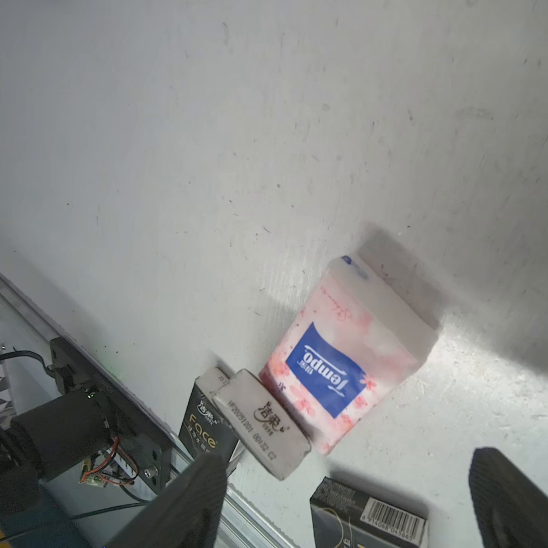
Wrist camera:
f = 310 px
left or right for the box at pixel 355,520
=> right
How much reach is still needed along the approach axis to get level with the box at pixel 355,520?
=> roughly 27 mm
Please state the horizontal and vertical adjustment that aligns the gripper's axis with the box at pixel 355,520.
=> right by 12 mm, down by 81 mm
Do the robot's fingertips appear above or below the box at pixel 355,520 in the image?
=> above
